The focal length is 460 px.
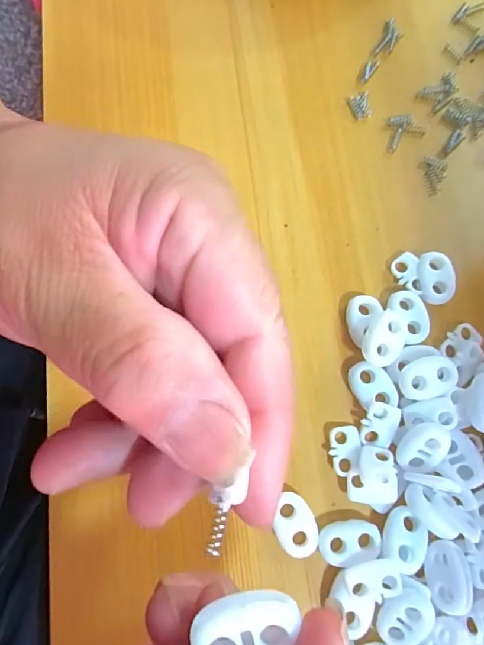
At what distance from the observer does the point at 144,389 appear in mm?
87

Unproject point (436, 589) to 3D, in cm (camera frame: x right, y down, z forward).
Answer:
(6.6, 9.1, 15.8)

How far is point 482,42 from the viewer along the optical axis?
0.741 feet

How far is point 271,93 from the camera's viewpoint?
21.7 cm

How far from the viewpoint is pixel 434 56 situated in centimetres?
22.5

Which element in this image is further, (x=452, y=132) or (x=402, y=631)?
(x=452, y=132)

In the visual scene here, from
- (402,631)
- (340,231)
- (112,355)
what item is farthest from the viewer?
(340,231)

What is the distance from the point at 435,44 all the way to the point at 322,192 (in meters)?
0.10

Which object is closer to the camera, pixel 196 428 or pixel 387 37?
pixel 196 428

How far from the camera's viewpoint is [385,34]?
0.737 ft

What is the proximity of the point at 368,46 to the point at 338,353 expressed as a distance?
0.15 meters

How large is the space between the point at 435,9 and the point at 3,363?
28.1 cm

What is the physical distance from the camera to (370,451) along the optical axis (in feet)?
0.57

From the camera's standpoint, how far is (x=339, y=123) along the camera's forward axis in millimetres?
215

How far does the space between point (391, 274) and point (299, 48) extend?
0.396ft

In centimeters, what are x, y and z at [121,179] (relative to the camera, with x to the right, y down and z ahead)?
(-2.6, -3.1, 9.9)

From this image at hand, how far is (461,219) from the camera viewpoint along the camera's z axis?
20.4 centimetres

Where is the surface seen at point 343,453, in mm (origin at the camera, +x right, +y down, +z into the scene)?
(38, 49, 174)

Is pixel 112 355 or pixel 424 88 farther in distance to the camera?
pixel 424 88

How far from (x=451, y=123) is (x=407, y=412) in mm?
137

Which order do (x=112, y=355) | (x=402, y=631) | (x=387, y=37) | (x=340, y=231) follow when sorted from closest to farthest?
(x=112, y=355) < (x=402, y=631) < (x=340, y=231) < (x=387, y=37)

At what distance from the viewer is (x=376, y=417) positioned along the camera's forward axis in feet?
0.58

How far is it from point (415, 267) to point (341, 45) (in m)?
0.12
